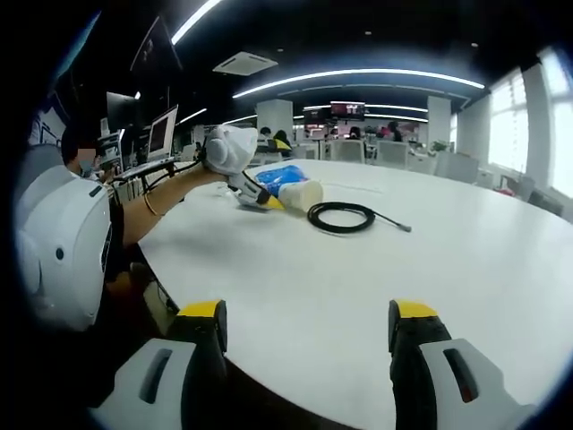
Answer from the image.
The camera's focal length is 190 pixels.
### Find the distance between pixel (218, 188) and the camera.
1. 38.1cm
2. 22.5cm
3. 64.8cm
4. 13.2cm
3.

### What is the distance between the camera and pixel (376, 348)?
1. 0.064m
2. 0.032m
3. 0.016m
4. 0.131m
4.

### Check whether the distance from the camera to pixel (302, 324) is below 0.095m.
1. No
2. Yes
1.

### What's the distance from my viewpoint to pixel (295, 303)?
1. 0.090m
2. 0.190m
2.

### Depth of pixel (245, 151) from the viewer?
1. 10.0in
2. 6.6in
1.

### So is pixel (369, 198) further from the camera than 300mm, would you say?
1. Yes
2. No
1.

